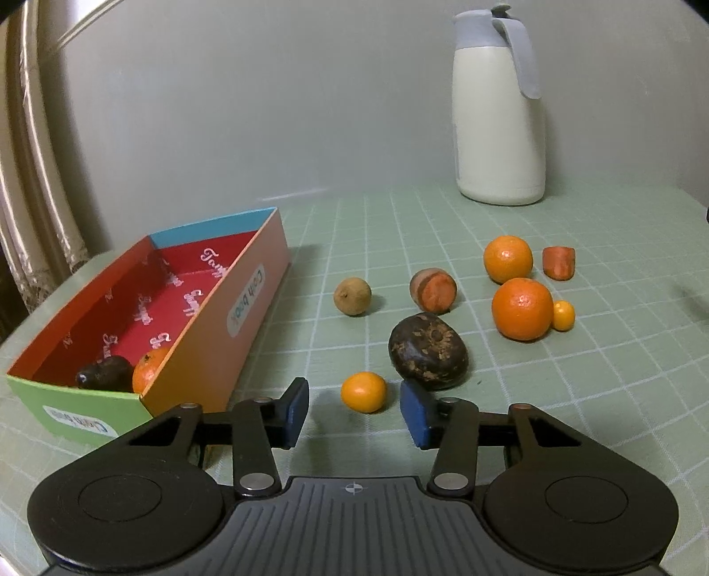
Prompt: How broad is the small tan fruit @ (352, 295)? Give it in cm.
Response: About 2.7 centimetres, judging by the image.

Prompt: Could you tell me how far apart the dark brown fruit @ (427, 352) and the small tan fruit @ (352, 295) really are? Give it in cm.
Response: roughly 7.9 centimetres

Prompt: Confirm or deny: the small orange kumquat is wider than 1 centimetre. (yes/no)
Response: yes

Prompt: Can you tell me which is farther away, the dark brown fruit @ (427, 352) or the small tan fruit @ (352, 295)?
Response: the small tan fruit

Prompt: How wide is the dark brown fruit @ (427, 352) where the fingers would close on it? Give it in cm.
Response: About 4.6 centimetres.

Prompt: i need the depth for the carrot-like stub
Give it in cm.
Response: About 23.1 centimetres.

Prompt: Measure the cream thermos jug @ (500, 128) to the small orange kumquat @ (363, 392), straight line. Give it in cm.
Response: I'd say 34.9 centimetres.

